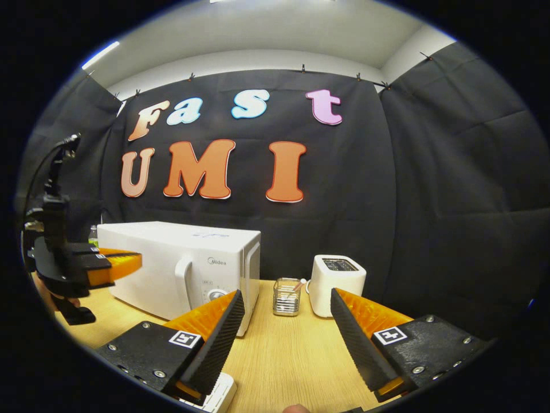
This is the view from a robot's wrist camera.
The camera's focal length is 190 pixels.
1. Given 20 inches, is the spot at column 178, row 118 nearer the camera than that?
no
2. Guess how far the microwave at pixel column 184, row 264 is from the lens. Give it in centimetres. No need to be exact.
About 28 centimetres.
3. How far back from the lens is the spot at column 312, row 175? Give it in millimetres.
762 millimetres.
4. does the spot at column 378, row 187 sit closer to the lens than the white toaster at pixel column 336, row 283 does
no
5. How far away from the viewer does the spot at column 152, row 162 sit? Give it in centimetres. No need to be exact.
It's roughly 79 centimetres from the lens.
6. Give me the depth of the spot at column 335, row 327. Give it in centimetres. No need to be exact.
33 centimetres.
